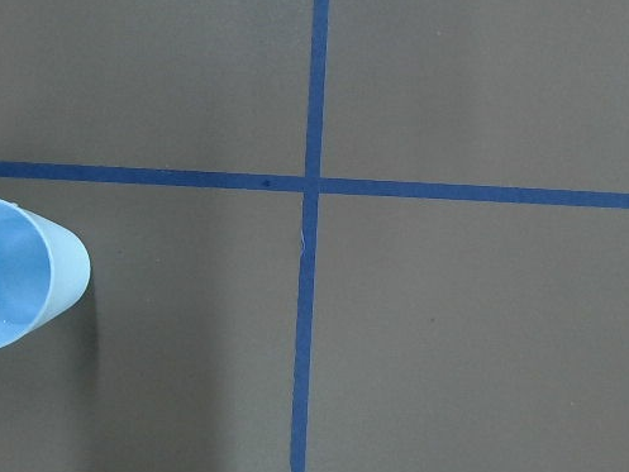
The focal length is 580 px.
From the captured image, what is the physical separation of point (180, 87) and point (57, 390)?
0.215m

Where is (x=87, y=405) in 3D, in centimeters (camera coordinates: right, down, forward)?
(-14.9, 11.1, 38.4)

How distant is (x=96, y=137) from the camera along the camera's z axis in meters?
0.387

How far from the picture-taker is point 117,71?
388mm

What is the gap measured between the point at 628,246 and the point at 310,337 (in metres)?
0.226

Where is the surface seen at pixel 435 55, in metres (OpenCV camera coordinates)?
(0.082, -0.123, 0.395)

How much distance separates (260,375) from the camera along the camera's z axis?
0.388 m

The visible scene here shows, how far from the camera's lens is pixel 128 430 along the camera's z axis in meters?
0.384

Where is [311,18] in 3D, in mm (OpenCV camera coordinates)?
(-2, -147, 393)

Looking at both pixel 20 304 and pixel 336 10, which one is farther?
pixel 336 10

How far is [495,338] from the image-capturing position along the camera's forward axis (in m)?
0.393

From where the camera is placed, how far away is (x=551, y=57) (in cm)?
39.8

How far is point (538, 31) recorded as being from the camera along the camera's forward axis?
39.8 cm

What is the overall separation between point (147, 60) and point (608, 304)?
35.2 centimetres

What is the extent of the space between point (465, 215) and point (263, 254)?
0.453ft

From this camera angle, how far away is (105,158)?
0.387 m

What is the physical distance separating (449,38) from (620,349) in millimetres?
242

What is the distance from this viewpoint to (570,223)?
396mm

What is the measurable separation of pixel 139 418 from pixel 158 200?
0.472 ft

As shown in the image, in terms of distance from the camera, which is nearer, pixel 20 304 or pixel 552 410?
pixel 20 304
